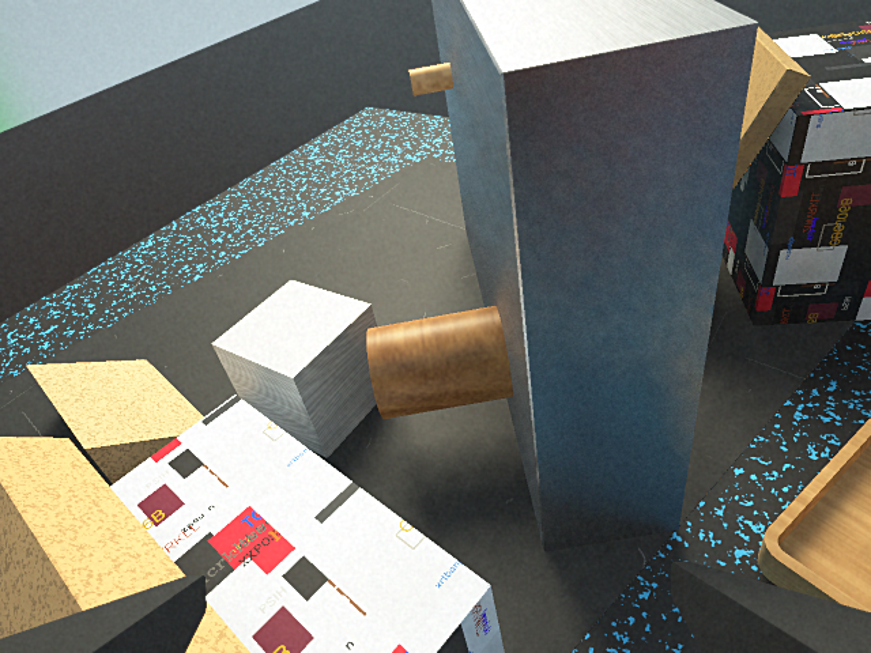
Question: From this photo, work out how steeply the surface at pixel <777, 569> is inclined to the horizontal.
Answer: about 89°

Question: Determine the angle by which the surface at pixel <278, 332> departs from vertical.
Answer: about 90°

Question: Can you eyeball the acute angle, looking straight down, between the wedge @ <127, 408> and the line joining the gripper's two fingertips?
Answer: about 47°

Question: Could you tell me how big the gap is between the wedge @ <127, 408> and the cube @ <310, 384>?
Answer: about 1.4cm

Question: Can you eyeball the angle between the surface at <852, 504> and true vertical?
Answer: about 90°

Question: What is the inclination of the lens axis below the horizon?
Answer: about 39°

